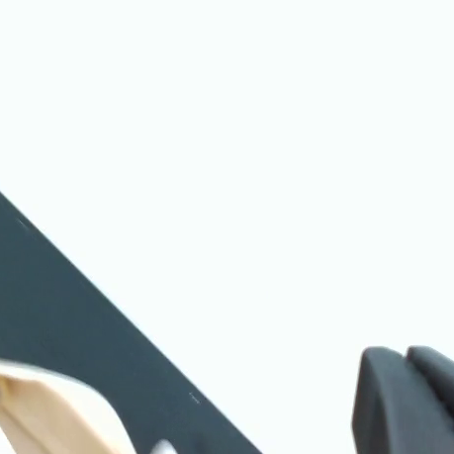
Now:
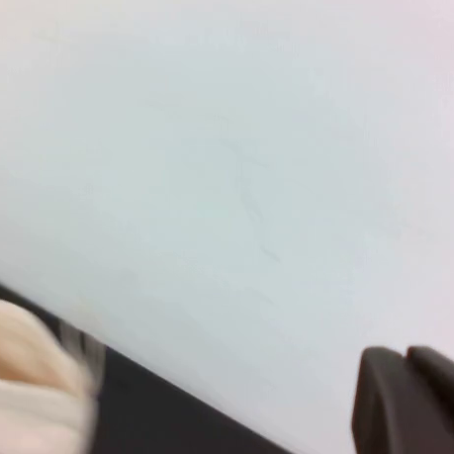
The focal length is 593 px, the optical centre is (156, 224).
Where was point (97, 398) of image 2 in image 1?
out of view
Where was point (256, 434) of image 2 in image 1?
out of view
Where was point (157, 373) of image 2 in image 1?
[242, 441]
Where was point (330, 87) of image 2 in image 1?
out of view
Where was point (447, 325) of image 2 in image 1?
out of view
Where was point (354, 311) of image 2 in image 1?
out of view
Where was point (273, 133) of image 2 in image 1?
out of view
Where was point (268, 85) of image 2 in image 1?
out of view
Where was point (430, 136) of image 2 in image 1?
out of view
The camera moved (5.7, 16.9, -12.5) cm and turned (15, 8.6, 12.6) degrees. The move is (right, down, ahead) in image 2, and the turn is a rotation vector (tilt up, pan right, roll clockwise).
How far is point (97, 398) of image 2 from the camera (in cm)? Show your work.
Match in image 1: out of view, so can't triangulate
Depth ≈ 56.1 cm
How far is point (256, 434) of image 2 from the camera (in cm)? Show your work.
Match in image 1: out of view, so can't triangulate
Depth ≈ 59.8 cm
